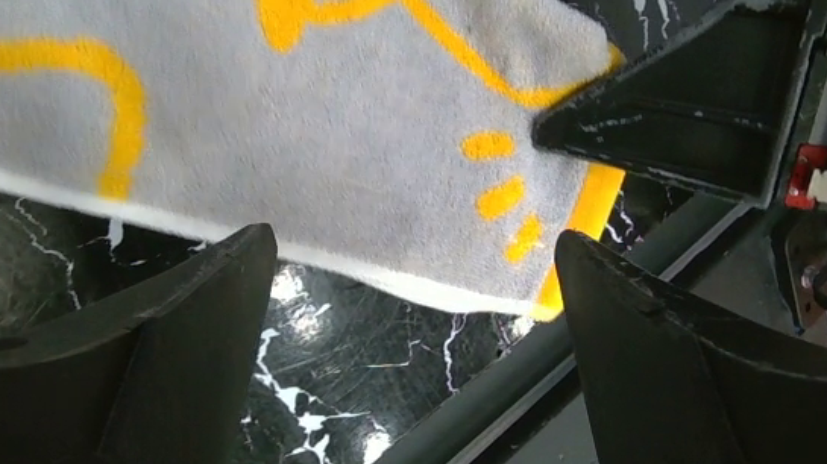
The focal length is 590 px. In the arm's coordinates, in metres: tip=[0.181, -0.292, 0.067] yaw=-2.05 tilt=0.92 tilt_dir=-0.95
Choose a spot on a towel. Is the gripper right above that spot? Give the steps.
Towel: at (210, 31)
Going straight down, the gripper lands at: (334, 220)
Gap right in the image ~ -0.040 m
Gap up in the image ~ 0.057 m
Image right, in the arm's axes = (cos(yaw), sin(yaw)) = (cos(-2.05), sin(-2.05)) = (-0.461, -0.887)
Image up, in the arm's axes = (-sin(yaw), cos(yaw)) = (0.887, -0.461)
Move = gap right * image right + gap up * image up = -0.040 * (-0.461, -0.887) + 0.057 * (0.887, -0.461) = (0.069, 0.009) m
New position = tip + move = (0.181, -0.292) + (0.069, 0.009) = (0.250, -0.283) m
Distance to move = sqrt(0.069**2 + 0.009**2) = 0.070 m
Lined up (within 0.02 m)? 0.070 >= 0.02, so no
